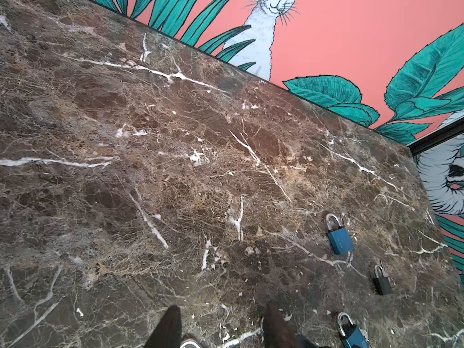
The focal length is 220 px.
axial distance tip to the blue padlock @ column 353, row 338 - 143 millimeters
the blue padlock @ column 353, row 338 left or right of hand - right
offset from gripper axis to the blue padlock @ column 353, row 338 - 209 millimeters right, 254 millimeters down
